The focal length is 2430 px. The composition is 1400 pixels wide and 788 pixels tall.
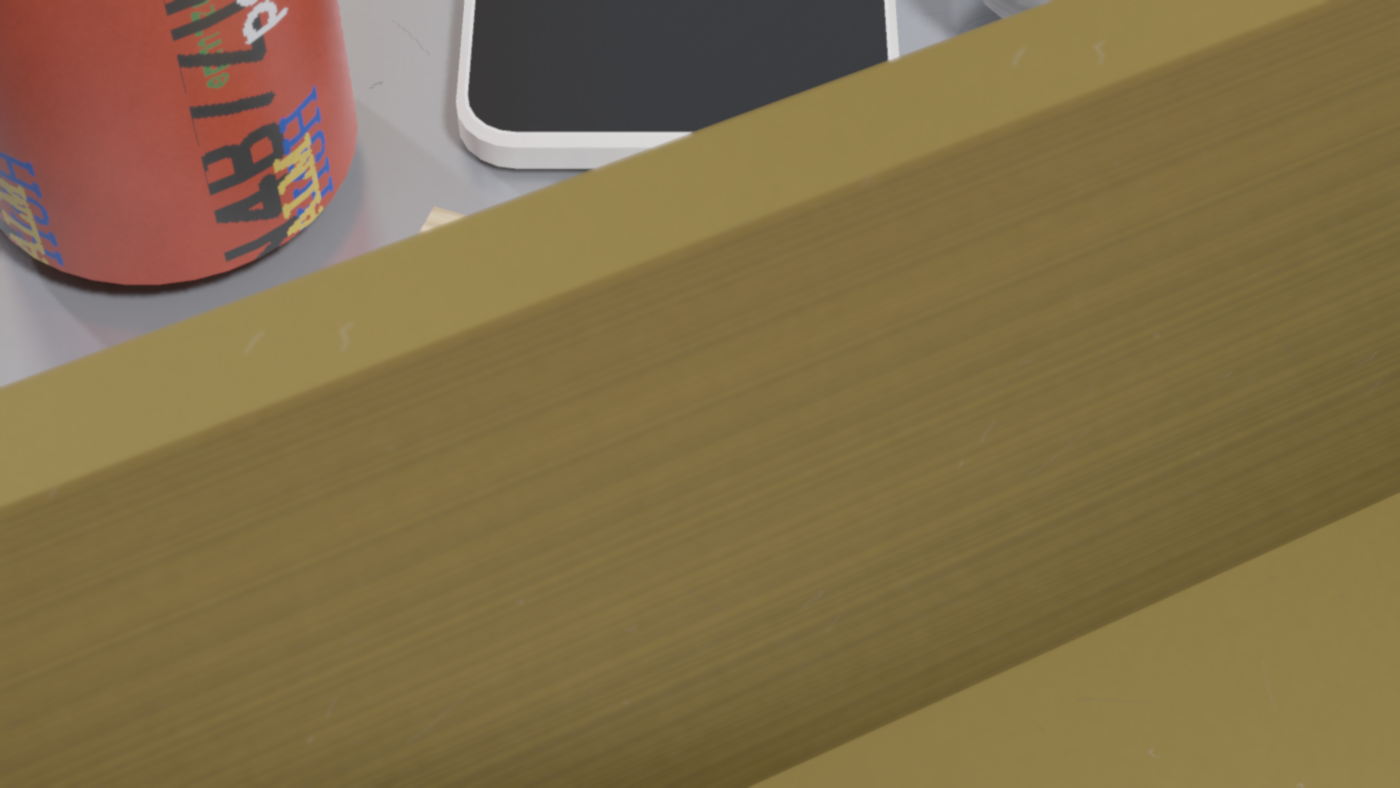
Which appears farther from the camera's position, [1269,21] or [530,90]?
[530,90]

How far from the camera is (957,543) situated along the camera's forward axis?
12.01 inches

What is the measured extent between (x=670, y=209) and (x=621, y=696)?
79mm

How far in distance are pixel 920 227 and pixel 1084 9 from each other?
0.095 feet

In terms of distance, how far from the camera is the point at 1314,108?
0.268 metres

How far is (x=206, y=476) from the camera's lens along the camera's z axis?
0.739ft

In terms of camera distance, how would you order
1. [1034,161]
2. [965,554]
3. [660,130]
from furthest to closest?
[660,130], [965,554], [1034,161]

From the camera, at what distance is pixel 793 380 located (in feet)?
0.852

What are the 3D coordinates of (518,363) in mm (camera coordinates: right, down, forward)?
(-18, -3, 235)

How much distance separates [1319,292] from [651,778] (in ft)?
0.343

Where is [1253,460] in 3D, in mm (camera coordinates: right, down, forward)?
(75, 9, 327)

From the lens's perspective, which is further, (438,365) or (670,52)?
(670,52)

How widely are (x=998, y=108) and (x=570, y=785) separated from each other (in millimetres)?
109

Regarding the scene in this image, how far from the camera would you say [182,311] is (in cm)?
38.3

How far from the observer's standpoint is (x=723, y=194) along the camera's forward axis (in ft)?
0.779

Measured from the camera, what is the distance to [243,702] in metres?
0.256

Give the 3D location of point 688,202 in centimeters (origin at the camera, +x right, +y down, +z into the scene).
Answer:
(-0.1, -1.9, 23.7)

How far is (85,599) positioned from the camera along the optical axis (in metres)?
0.231

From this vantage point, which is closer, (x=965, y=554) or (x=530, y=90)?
(x=965, y=554)

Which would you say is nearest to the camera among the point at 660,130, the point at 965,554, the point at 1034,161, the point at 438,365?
the point at 438,365

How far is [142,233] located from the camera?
36.9cm

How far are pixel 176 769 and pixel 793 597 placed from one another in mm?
78

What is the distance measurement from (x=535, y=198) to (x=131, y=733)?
7.0cm
